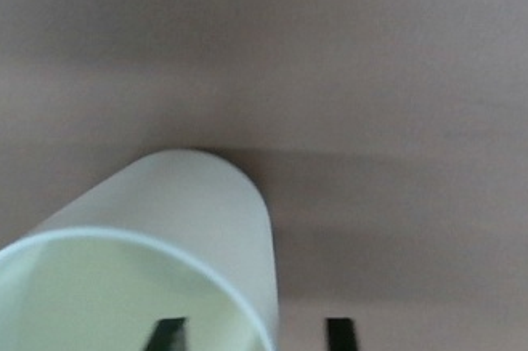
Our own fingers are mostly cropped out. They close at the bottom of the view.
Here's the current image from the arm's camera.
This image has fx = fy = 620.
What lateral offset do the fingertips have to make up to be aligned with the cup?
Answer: Left 5.5 cm
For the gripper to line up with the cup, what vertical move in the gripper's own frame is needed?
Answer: Up 0.5 cm
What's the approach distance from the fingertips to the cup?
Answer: 0.6 cm
